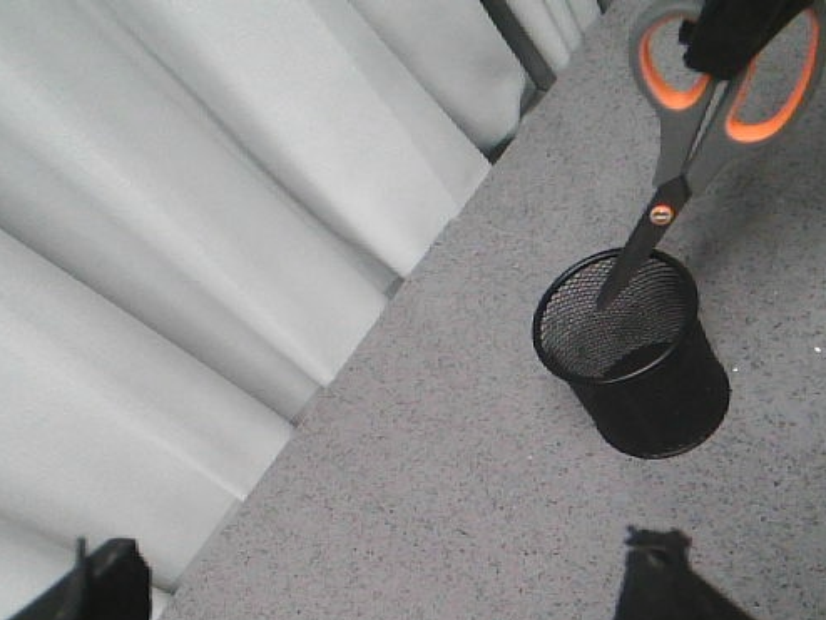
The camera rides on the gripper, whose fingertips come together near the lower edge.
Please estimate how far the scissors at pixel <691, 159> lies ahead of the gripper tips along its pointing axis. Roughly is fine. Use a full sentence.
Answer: The remaining forward travel before the fingers are even with the scissors at pixel <691, 159> is 0.29 meters.
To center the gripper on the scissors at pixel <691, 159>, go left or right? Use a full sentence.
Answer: Relative to my fingers, the scissors at pixel <691, 159> is on my right.
